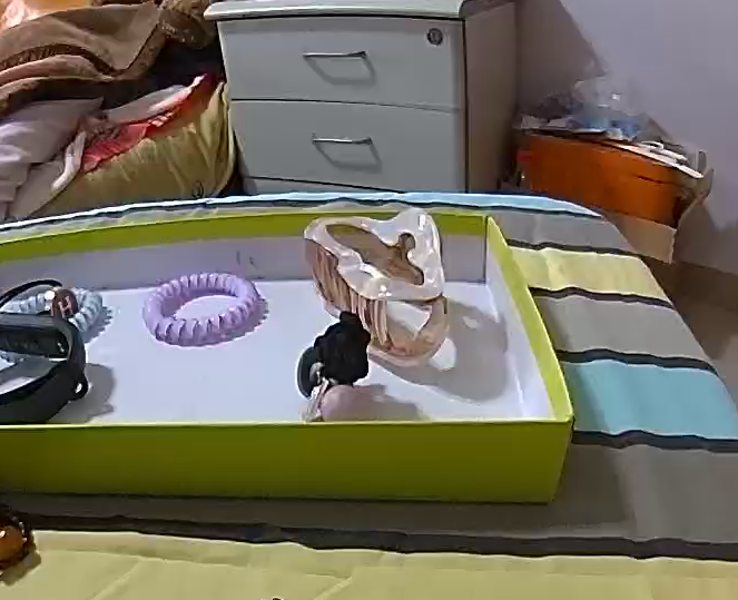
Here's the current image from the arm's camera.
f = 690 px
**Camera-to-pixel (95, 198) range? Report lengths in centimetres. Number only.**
90.8

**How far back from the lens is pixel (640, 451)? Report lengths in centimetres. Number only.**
22.8

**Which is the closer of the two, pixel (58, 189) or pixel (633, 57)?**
pixel (58, 189)

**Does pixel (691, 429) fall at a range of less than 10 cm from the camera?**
no

